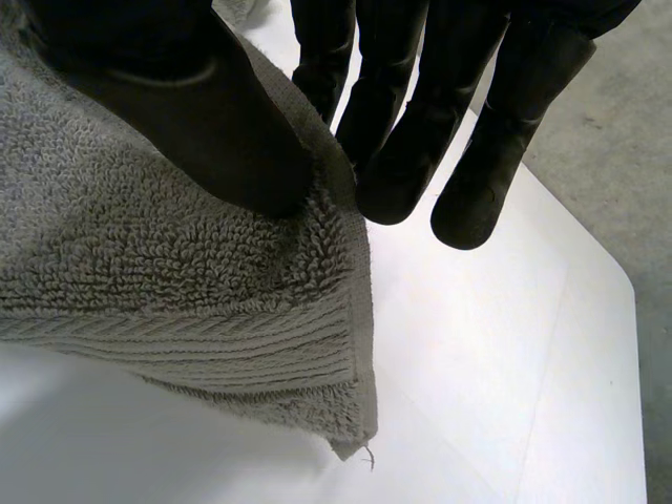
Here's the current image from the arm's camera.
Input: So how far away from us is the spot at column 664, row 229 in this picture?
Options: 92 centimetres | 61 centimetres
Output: 61 centimetres
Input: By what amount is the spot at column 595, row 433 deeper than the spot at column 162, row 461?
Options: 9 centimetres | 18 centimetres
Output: 18 centimetres
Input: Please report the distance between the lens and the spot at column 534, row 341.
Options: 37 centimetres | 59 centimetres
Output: 37 centimetres
